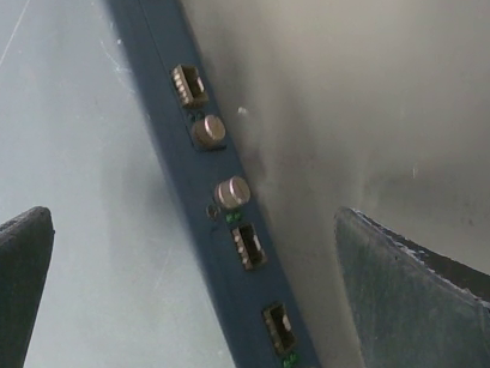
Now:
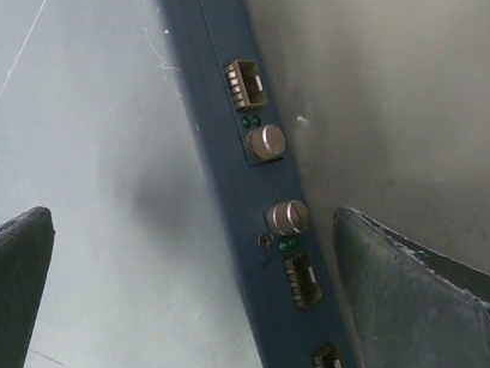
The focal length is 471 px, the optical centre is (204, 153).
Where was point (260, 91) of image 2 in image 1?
[202, 92]
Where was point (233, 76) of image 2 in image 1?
[177, 77]
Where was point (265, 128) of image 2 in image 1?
[206, 118]
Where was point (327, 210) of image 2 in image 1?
[267, 185]
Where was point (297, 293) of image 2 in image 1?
[244, 256]
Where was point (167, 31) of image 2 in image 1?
[119, 41]
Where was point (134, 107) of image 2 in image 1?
[95, 109]
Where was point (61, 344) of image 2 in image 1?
[37, 351]
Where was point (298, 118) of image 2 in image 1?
[239, 109]
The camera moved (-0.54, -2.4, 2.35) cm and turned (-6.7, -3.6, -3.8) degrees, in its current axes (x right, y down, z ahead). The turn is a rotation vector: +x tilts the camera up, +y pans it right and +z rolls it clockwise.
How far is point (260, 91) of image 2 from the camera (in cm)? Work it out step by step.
In image 1: (202, 92)
Lens distortion: small
With the camera's turn undone = (202, 92) rotated by (6.7, 3.6, 3.8) degrees = (238, 36)
Shift in y = 36 - 91 = -55 px
Pixels from centre = 36 - 153 = -117 px
Depth = (focal length * move down - pixels from centre * move ahead) / shift = (471 * (-2.4) - (-117) * 2.35) / (-55) = (-1130.4 - (-274.95)) / (-55) = -855.45 / (-55) = 15.6 cm
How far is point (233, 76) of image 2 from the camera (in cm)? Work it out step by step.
In image 1: (177, 77)
Lens distortion: small
With the camera's turn undone = (177, 77) rotated by (6.7, 3.6, 3.8) degrees = (213, 19)
Shift in y = 19 - 76 = -57 px
Pixels from centre = 19 - 153 = -134 px
Depth = (focal length * move down - pixels from centre * move ahead) / shift = (471 * (-2.4) - (-134) * 2.35) / (-57) = (-1130.4 - (-314.9)) / (-57) = -815.5 / (-57) = 14.3 cm
